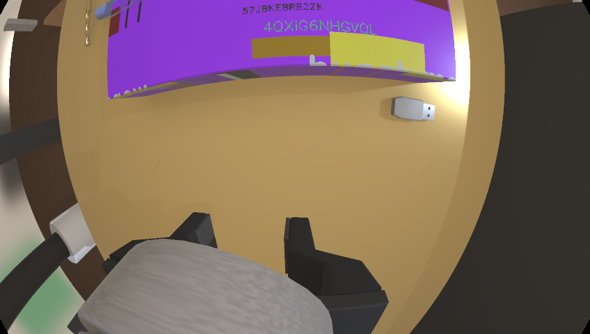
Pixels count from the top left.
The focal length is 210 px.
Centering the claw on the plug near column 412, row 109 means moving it 10.4 cm right and 6.5 cm up.
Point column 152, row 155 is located 11.1 cm from the end effector's fingertips.
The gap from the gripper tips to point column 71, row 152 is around 25.2 cm.
